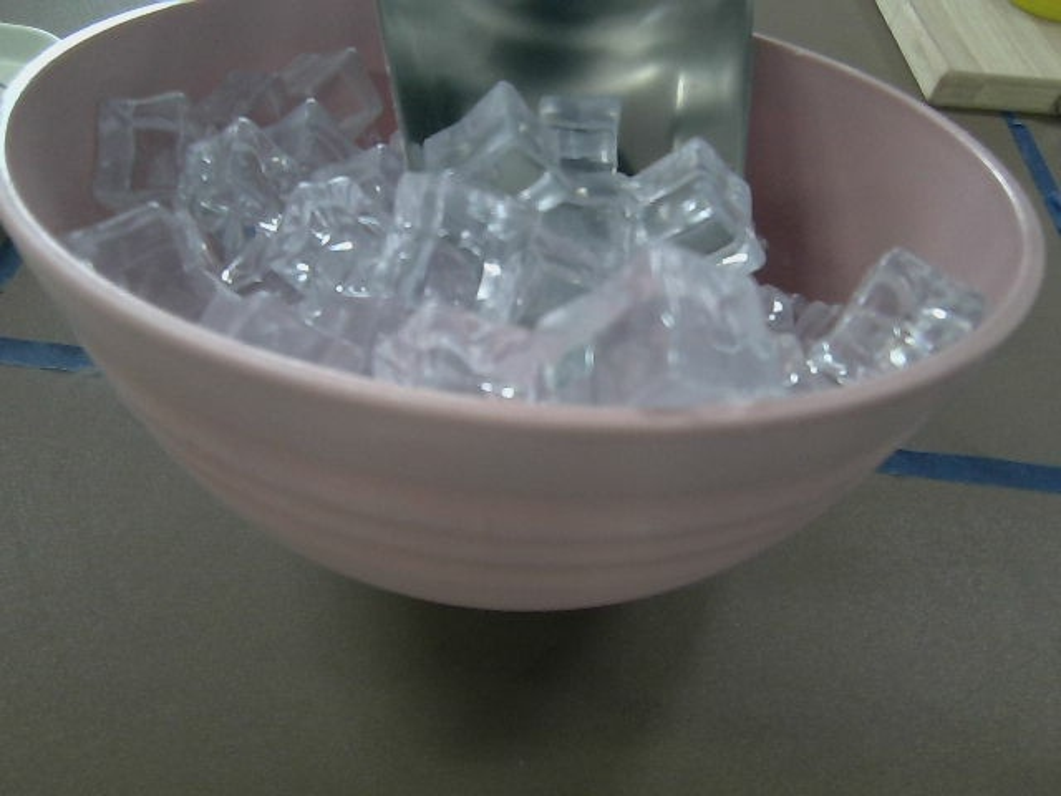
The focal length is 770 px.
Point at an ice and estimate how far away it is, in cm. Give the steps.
Pixel: (126, 140)
Edges: (97, 147), (183, 153)
Size in the image = √((183 − 97)² + (153 − 147)²) = 86 px
True size ≈ 1.8 cm
Distance = focal length × true size / size in the image = 770 × 1.8 / 86 = 16.1 cm
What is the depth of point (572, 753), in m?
0.186
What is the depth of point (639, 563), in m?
0.121
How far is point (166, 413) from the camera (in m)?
0.116
